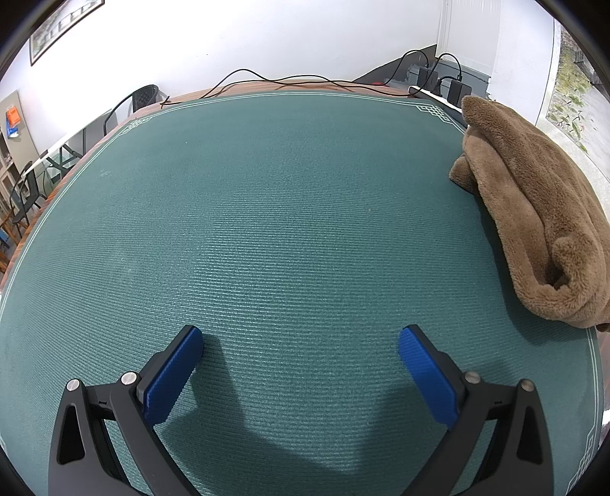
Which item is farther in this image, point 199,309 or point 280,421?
point 199,309

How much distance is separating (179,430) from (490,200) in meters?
0.232

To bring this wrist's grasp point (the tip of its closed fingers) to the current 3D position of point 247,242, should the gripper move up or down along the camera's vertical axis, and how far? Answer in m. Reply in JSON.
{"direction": "up", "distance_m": 0.045}

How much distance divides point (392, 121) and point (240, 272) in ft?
1.029

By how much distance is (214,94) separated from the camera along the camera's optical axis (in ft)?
1.396

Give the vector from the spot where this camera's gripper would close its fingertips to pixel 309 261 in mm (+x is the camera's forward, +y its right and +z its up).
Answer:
(6, 4, 33)

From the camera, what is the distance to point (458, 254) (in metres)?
0.142

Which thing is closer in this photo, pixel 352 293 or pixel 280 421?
pixel 280 421

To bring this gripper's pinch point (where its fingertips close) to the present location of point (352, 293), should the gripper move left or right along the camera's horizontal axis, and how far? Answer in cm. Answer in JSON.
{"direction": "right", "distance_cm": 2.7}

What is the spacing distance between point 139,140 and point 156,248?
289 millimetres

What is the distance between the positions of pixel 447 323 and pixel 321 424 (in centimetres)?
8.7

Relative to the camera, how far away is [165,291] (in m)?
0.123

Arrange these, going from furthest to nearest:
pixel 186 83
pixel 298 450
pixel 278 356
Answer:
pixel 186 83 > pixel 278 356 > pixel 298 450

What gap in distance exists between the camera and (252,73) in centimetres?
140.5

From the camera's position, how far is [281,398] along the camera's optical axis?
93 mm

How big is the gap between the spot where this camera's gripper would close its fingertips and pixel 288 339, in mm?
22

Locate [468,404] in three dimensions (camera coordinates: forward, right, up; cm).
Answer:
(4.6, 4.9, -4.3)

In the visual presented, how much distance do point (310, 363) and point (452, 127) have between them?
1.473 feet

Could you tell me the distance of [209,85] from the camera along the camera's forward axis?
4.640 ft

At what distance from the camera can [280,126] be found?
25.9 cm

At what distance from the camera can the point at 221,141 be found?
240 millimetres

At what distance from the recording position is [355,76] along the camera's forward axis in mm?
1490

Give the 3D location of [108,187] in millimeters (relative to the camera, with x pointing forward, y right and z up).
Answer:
(202, -237, 87)

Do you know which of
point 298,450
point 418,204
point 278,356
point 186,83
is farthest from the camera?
point 186,83

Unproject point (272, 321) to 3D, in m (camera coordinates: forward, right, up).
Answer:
(0.115, -0.015, -0.032)

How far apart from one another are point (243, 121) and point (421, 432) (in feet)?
1.193
